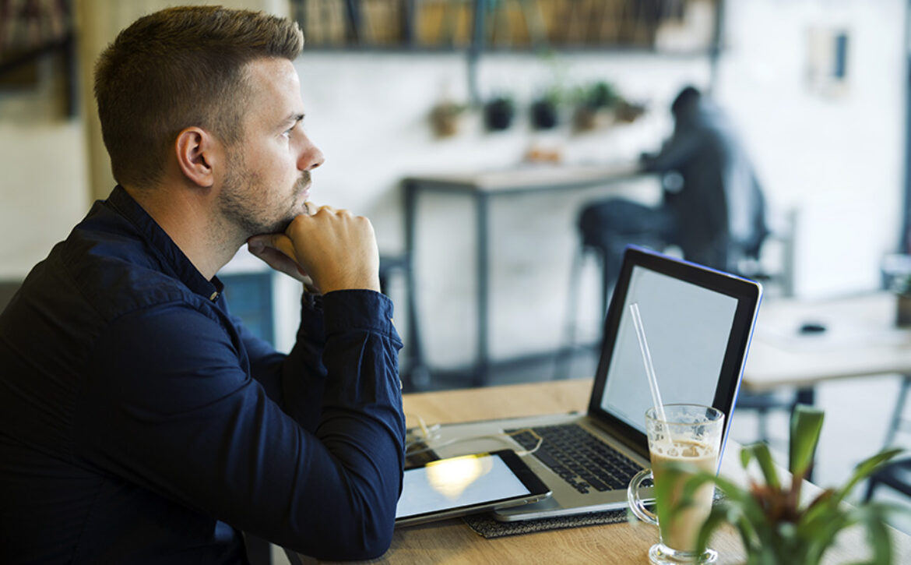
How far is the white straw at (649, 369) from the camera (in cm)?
110.4
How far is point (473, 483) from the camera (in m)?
1.132
